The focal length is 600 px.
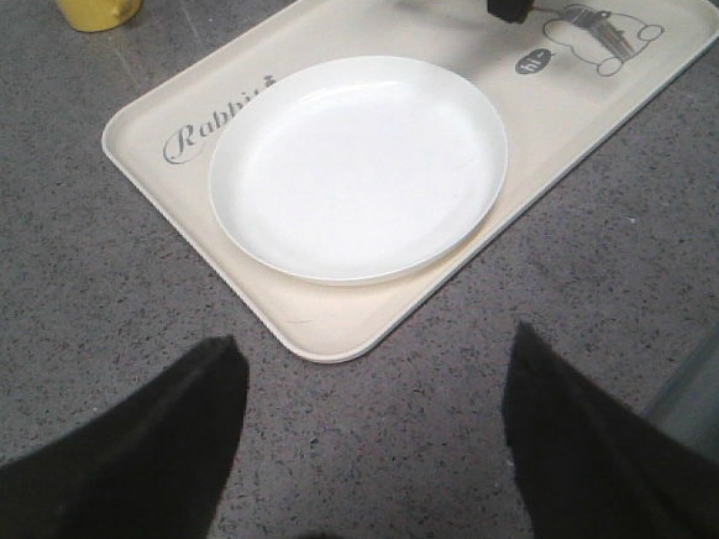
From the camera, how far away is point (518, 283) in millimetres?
328

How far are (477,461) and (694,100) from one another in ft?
0.889

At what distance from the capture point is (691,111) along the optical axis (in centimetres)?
37.5

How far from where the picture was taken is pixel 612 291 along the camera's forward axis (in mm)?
317

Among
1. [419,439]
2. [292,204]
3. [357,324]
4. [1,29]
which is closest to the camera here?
[419,439]

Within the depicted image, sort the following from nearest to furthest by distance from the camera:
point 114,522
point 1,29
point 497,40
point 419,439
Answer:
1. point 114,522
2. point 419,439
3. point 497,40
4. point 1,29

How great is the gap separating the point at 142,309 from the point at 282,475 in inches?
5.17

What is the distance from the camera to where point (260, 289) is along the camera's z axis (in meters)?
0.346

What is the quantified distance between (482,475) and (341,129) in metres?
0.236

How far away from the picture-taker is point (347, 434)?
0.297m

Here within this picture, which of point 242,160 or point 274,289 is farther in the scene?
point 242,160

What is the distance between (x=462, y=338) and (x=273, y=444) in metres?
0.108

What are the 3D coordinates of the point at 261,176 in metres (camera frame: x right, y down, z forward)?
(-0.063, -0.060, 0.391)

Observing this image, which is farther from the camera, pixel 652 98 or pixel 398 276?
pixel 652 98

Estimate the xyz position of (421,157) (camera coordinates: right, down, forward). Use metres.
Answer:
(0.040, -0.071, 0.380)

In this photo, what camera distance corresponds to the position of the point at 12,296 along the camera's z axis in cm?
37.6

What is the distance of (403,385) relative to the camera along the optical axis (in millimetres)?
306

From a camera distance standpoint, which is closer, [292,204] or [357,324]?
[357,324]

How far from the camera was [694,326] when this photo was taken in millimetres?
300

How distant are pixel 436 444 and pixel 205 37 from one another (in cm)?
37.9

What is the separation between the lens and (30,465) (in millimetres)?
74

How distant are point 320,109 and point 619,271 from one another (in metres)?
0.221

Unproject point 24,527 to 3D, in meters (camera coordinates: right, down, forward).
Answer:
(-0.034, 0.026, 0.063)
